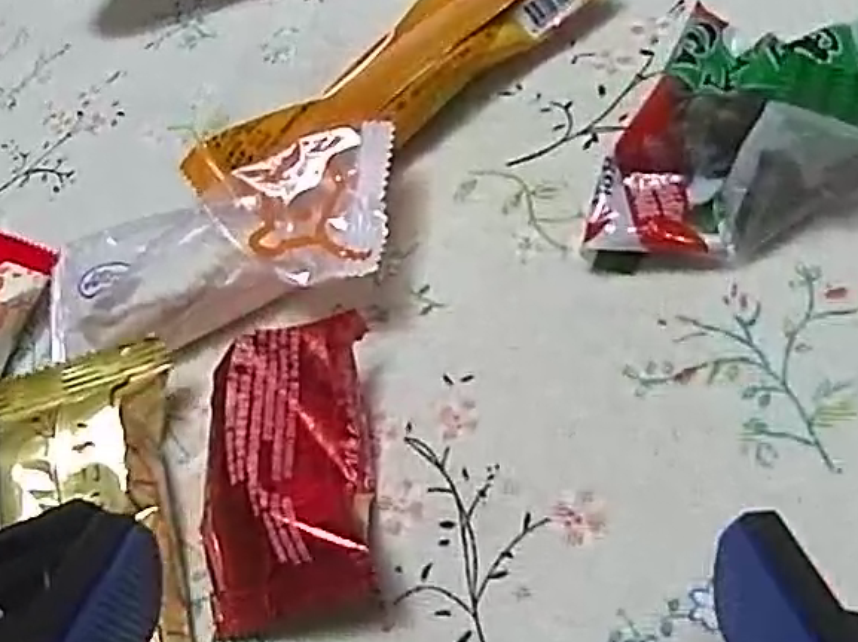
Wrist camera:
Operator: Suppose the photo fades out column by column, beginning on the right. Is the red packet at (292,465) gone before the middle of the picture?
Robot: no
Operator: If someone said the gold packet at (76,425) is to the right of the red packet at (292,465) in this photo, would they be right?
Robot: no
